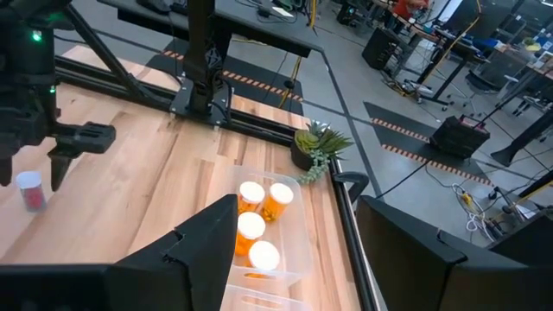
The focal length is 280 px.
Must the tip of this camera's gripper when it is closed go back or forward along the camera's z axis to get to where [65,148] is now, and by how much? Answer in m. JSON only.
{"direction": "forward", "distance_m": 0.219}

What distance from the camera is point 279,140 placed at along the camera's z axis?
735 millimetres

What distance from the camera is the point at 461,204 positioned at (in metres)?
2.494

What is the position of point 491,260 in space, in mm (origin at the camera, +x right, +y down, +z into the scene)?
(47, 22, 60)

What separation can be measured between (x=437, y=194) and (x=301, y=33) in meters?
2.097

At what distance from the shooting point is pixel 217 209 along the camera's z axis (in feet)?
0.294

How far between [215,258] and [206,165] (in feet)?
1.740

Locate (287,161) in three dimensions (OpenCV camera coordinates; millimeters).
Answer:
(33, 12, 698)

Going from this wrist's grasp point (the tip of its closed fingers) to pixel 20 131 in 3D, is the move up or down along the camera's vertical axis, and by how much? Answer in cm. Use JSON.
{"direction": "up", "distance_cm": 4.3}

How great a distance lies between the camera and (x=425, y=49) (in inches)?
175.32

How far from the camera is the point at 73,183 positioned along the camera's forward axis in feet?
1.498

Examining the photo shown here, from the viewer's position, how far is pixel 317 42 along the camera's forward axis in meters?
1.058

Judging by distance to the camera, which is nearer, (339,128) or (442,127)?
(339,128)

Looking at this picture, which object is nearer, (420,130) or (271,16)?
(271,16)

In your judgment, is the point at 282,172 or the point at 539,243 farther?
the point at 539,243

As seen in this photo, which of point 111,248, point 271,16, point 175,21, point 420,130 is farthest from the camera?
point 420,130

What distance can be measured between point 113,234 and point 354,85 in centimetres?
366.2

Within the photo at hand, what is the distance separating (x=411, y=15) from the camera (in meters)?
4.288

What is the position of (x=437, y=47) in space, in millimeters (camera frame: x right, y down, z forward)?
(2254, -1518, 3836)

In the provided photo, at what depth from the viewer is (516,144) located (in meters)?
3.436

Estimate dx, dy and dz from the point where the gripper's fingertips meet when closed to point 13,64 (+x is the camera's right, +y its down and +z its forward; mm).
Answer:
(-268, -110, 166)

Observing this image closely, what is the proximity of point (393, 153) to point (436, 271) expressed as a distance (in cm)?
288.4

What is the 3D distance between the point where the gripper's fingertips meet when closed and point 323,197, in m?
0.554

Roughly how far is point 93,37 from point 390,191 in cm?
220.1

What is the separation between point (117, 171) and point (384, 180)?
2.203 meters

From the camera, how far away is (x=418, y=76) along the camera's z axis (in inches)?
180.75

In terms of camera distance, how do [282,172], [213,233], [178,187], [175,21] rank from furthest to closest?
[175,21] → [282,172] → [178,187] → [213,233]
